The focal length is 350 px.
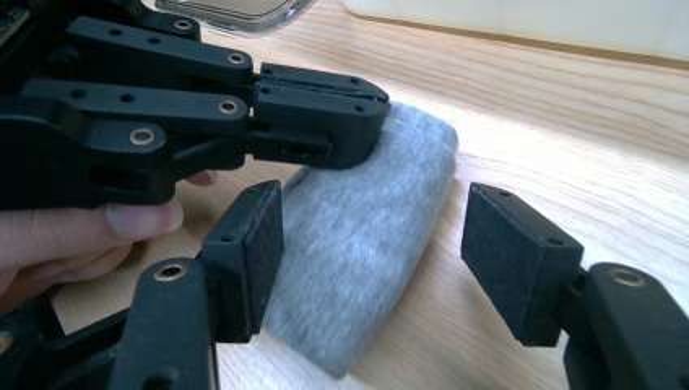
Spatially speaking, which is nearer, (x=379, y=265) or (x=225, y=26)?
(x=379, y=265)

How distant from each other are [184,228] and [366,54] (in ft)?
0.425

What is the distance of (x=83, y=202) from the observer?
0.085 meters

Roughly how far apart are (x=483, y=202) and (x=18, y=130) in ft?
0.325

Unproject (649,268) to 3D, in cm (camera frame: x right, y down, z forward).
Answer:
(8.5, 2.1, 9.7)

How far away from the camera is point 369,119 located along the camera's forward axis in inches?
4.00

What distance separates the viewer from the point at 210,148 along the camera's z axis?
89mm

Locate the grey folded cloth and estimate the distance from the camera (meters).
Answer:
[369, 236], 0.103 meters

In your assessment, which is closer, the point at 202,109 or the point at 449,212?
the point at 202,109

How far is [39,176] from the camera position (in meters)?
0.077

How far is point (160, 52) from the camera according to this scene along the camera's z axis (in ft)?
0.327

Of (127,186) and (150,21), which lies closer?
(127,186)

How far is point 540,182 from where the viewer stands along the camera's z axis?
121 mm

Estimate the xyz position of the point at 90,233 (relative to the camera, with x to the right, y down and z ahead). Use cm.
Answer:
(-7.0, 1.1, 9.7)

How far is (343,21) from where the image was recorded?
8.57 inches

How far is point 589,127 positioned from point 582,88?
2.0 cm

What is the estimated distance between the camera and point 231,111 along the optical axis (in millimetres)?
90

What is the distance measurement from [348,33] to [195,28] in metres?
0.116
